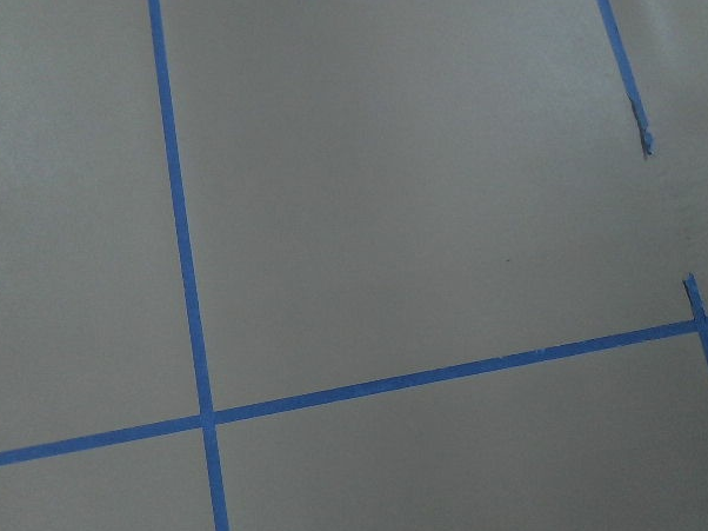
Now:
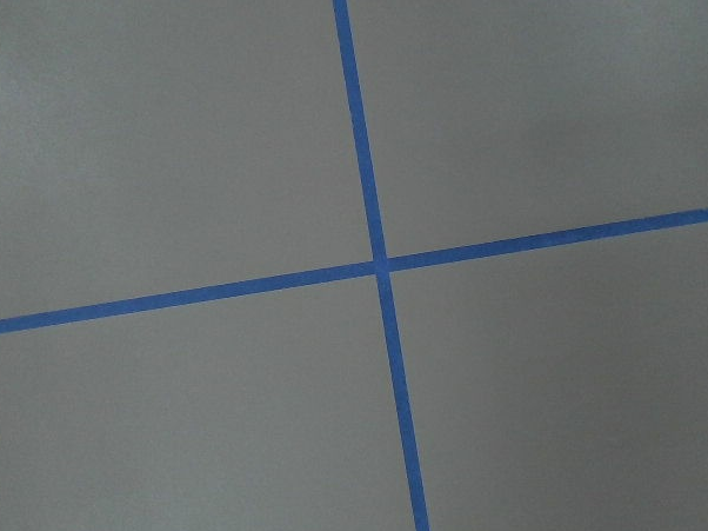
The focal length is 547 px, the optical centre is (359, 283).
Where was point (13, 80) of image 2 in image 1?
out of view
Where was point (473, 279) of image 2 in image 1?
[293, 429]
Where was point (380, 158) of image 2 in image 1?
[209, 319]
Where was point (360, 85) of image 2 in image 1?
[192, 255]
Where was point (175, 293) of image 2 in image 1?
[12, 451]
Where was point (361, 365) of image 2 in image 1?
[186, 517]
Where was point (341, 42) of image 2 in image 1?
[177, 219]
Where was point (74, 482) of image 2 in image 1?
out of view
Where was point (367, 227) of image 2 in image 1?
[195, 383]
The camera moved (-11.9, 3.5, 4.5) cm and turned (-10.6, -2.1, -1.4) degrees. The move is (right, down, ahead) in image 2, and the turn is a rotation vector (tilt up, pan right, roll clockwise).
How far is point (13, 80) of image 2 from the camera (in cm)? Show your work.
In image 1: out of view, so can't triangulate
Depth by eye ≈ 40.2 cm
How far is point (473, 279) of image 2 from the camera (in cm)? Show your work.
In image 1: (293, 429)
Lens distortion: small
Corrected for the turn = (293, 429) rotated by (10.6, 2.1, 1.4) degrees = (313, 323)
Shift in x = 313 - 473 = -160 px
Pixels from centre = 313 - 359 = -46 px
Depth = (focal length · move right - pixels from centre · move ahead) / shift = (547 · (-11.9) - (-46) · 4.5) / (-160) = (-6509.3 - (-207)) / (-160) = -6302.3 / (-160) = 39.4 cm
